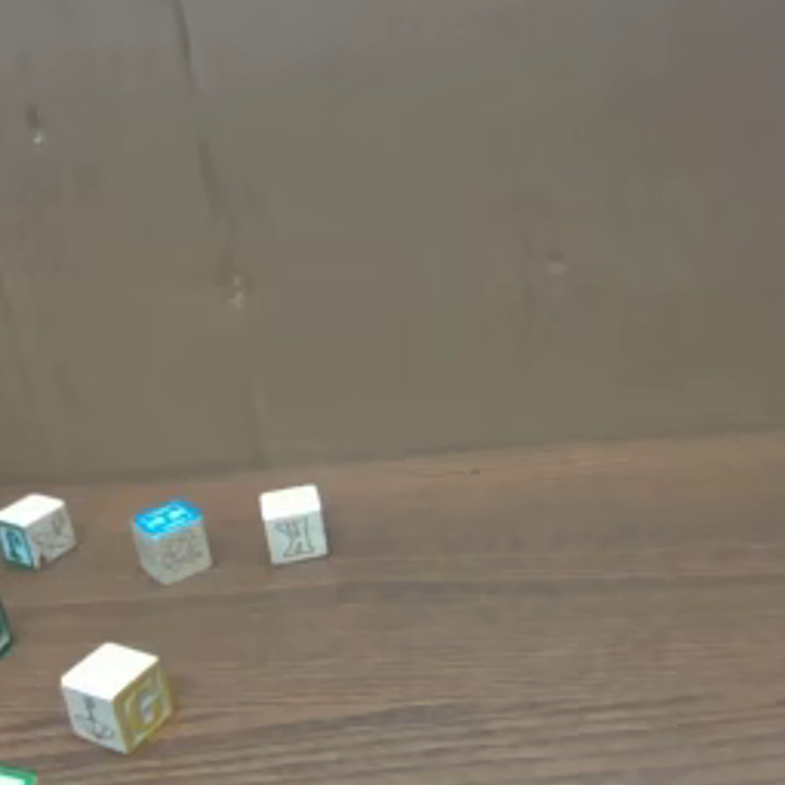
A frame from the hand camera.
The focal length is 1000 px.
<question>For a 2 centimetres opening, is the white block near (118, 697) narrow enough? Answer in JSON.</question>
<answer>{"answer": false}</answer>
